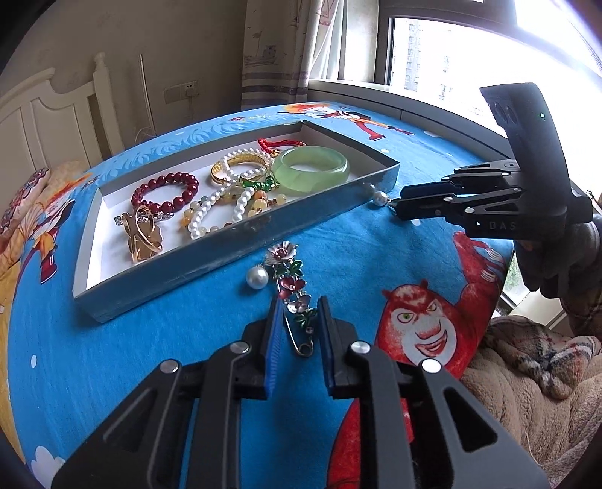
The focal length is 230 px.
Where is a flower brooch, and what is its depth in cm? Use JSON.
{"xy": [281, 262], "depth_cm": 14.7}
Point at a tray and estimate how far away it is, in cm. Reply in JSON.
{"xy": [109, 286], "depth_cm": 10.3}
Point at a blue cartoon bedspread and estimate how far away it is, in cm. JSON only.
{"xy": [418, 289], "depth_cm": 14.1}
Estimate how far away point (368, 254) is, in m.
0.16
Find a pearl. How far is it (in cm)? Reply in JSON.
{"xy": [258, 277], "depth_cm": 13.7}
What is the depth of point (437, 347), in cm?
11.1
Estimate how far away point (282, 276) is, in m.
0.14
